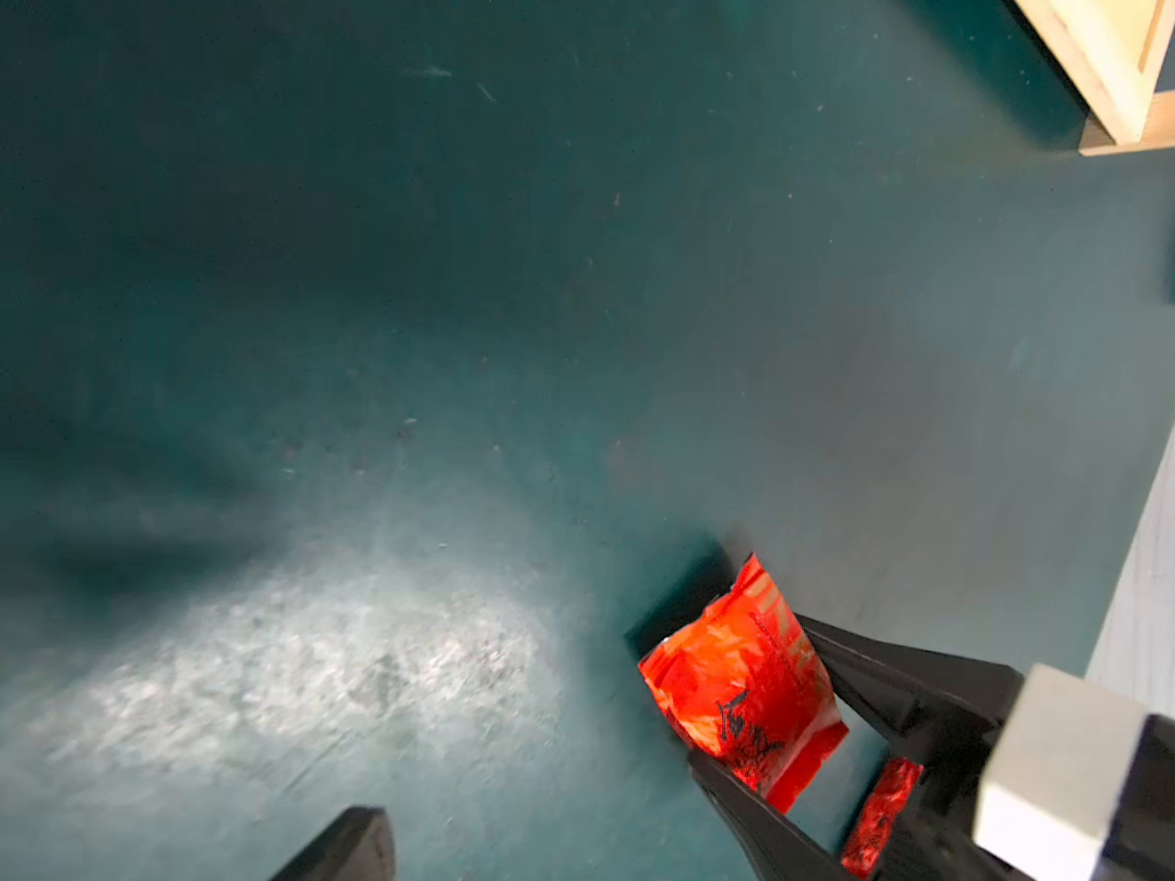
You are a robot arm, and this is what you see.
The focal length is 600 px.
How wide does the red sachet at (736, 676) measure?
5.0 centimeters

